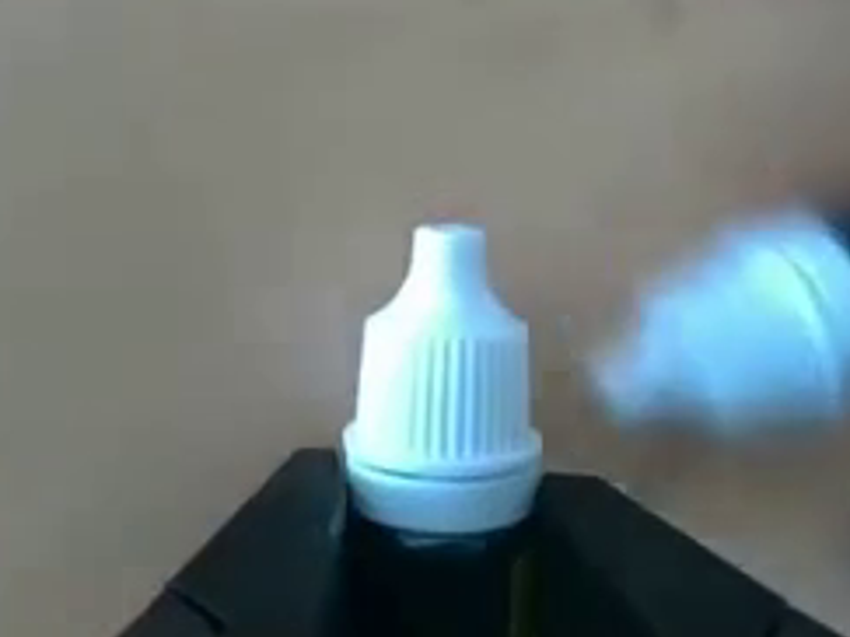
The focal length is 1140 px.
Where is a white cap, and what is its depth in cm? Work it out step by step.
Pixel: (442, 442)
Endpoints: (442, 225), (442, 530)
Size in pixels = 530 - 225 = 305 px
Actual size ≈ 2.3 cm
Distance = focal length · actual size / size in pixels = 1140 · 2.3 / 305 = 8.6 cm
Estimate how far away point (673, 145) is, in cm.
9.6
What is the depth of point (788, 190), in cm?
9.8
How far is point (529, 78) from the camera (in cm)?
9.3
